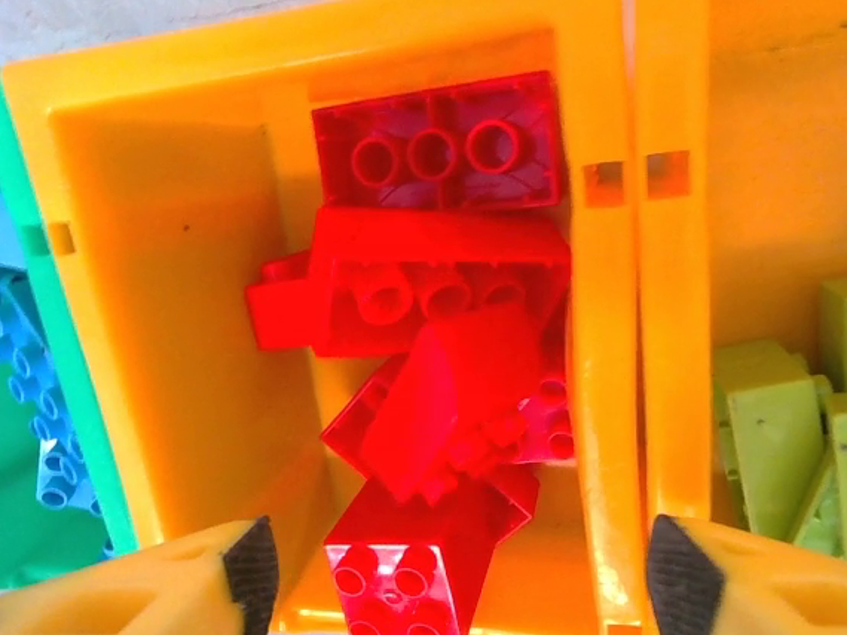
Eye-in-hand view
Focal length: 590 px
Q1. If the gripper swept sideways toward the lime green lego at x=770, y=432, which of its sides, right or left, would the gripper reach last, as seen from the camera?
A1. Right.

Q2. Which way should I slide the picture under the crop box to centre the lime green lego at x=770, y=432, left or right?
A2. Left.

